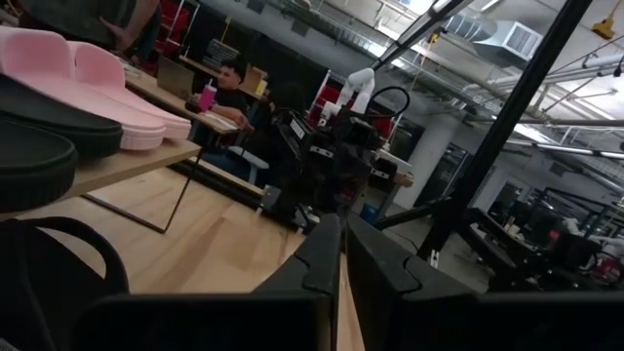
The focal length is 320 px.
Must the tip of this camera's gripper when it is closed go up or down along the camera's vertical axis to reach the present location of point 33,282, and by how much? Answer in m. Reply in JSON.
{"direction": "down", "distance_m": 0.078}

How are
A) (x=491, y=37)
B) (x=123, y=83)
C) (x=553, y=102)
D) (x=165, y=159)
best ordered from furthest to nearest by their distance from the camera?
(x=553, y=102) → (x=491, y=37) → (x=123, y=83) → (x=165, y=159)

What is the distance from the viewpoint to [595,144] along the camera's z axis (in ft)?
13.629

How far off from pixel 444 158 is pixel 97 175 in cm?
484.5

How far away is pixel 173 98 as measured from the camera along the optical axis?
91.25 inches

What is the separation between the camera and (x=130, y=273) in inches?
14.62

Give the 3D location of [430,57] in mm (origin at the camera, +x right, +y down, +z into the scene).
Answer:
(1627, -1704, 4391)

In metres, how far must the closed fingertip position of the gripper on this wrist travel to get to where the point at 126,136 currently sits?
0.268

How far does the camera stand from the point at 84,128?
0.730 ft

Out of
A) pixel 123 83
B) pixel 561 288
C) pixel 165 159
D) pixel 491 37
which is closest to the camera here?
pixel 165 159

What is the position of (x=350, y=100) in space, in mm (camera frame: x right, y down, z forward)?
(315, -677, 2744)

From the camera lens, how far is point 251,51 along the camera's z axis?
4.470m

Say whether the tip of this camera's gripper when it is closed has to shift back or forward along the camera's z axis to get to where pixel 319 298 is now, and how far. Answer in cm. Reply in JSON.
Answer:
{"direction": "back", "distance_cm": 7.3}

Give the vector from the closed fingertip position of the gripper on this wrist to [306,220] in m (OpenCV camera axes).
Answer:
(-0.029, 0.084, 0.662)

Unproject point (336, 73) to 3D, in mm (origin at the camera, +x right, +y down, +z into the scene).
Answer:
(330, -1531, 4588)

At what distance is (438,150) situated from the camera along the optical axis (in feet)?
15.163

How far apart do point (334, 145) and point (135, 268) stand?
39.8 cm

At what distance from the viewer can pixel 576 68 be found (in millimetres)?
3309

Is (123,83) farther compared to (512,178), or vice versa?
(512,178)

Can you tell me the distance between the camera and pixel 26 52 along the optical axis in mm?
292

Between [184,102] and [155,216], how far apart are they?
207.7 cm

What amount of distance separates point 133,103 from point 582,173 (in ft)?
18.310

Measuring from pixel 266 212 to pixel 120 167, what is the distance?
50.6 cm

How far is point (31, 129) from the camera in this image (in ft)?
0.622

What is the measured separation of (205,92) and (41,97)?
2.290m

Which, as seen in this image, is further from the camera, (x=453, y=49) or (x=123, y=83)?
(x=453, y=49)
